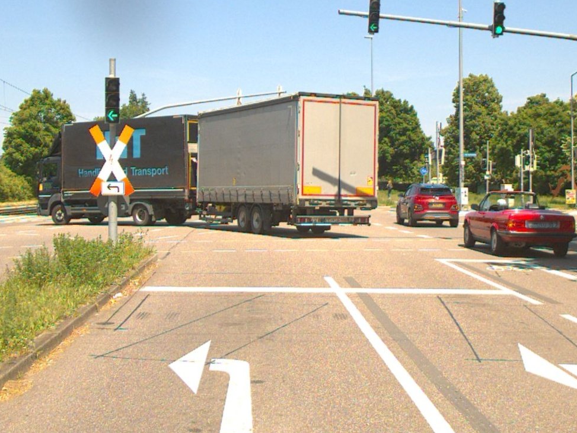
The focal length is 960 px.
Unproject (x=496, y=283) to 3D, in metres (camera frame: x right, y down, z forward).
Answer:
(3.19, 0.98, 14.73)

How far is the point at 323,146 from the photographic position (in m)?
25.7

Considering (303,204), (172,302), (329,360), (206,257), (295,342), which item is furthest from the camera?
(303,204)

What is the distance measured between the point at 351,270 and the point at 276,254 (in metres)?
3.70

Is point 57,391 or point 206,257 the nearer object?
point 57,391

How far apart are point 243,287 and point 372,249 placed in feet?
27.5

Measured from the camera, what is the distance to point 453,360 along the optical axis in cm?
836

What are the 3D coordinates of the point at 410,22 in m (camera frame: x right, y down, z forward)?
(3.14, -4.74, 24.38)

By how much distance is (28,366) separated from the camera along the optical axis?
7.67m

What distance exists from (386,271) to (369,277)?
43.4 inches

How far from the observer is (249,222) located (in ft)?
95.2

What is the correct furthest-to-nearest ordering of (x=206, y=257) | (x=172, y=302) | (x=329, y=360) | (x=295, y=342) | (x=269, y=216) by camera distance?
(x=269, y=216) → (x=206, y=257) → (x=172, y=302) → (x=295, y=342) → (x=329, y=360)

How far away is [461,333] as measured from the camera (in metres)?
9.87

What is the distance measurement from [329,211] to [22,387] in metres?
20.8

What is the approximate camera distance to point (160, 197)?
112 feet

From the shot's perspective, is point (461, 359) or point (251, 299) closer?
point (461, 359)

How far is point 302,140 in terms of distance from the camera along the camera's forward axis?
25.5 metres

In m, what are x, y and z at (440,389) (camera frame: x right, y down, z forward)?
(1.13, 1.23, 7.18)

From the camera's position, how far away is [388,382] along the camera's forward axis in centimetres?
742

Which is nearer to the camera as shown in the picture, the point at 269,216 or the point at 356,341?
the point at 356,341

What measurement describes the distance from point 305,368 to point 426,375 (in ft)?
3.29

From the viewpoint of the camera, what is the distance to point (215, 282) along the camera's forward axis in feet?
47.5

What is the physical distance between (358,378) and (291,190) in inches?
729
